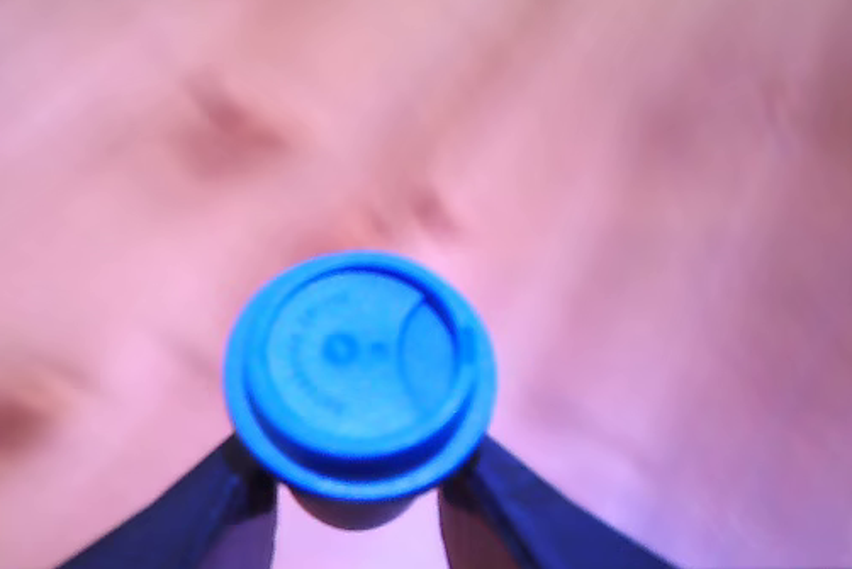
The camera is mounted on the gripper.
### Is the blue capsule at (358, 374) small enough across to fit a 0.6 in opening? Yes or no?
No

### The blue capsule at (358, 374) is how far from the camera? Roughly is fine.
~0.09 m

